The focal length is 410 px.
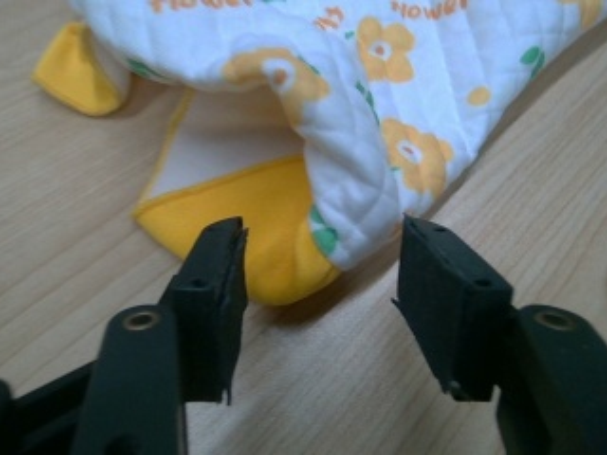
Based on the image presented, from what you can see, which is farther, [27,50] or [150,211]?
[27,50]

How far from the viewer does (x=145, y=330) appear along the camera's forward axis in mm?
64

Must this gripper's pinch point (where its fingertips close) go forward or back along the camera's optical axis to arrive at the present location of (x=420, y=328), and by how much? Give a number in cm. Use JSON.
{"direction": "back", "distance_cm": 2.4}

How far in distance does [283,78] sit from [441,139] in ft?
0.20

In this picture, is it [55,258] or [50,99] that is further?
[50,99]

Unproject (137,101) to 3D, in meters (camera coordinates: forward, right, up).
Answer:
(0.161, -0.067, 0.051)

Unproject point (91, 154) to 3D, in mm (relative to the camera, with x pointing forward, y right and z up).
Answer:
(149, -79, 27)

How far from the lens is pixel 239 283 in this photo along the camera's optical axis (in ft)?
0.28

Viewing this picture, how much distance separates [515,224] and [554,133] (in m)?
0.04

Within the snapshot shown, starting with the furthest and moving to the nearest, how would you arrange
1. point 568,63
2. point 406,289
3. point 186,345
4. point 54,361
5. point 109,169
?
point 568,63
point 109,169
point 54,361
point 406,289
point 186,345

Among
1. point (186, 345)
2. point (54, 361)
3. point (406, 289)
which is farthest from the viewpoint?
point (54, 361)

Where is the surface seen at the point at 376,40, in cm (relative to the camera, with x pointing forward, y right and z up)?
(15.4, 2.7, 7.0)

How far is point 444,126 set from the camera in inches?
5.40

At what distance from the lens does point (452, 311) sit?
2.93 inches

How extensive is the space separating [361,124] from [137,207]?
8.3 cm

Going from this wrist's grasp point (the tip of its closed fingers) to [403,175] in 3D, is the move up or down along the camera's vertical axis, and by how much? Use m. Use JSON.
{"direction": "up", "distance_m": 0.021}

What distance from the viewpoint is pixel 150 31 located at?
0.12 metres

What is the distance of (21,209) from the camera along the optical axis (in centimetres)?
13.8

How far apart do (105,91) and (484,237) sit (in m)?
0.15

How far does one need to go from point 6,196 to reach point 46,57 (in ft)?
0.20

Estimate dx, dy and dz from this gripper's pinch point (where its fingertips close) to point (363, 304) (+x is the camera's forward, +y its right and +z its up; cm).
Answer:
(1.0, 1.4, -1.6)

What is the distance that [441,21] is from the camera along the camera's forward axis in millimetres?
155

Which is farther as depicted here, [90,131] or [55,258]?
[90,131]

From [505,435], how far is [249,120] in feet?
0.38

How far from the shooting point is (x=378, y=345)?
117 mm

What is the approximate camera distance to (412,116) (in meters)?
0.14

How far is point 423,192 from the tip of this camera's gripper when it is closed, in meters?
0.03
